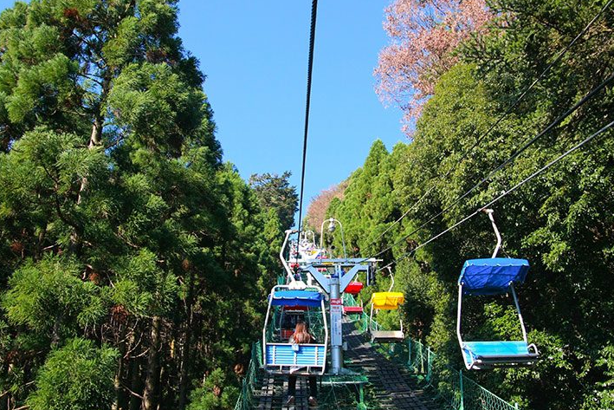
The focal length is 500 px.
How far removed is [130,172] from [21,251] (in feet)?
5.38

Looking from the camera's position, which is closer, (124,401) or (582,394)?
(582,394)

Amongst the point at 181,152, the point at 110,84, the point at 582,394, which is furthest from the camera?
the point at 181,152

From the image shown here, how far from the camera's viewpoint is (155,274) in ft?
19.2

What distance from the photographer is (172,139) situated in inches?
364

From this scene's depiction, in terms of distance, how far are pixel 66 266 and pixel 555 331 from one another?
843 cm

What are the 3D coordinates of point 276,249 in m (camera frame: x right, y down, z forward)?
(-2.17, 3.17, 36.50)

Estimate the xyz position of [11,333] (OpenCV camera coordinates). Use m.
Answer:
(-3.41, 1.48, 5.99)

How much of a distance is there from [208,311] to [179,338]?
5.97 ft

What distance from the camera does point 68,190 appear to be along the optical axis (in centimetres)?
621

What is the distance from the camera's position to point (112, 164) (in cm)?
636

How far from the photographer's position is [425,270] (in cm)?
2017

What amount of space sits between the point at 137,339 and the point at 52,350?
6802 mm

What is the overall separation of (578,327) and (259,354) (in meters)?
8.54

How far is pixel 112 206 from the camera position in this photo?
596 cm

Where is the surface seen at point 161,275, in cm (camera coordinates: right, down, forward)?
(-172, 83, 604)

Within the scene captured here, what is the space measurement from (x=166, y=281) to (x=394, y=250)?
1686cm

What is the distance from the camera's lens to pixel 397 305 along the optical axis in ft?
47.3

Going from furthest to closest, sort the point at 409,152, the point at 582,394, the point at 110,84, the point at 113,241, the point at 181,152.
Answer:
the point at 409,152, the point at 181,152, the point at 582,394, the point at 110,84, the point at 113,241

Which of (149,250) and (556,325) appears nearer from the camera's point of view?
(149,250)

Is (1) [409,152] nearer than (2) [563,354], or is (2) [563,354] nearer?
(2) [563,354]

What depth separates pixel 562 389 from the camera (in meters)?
9.46

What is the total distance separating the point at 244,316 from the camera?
1843 centimetres
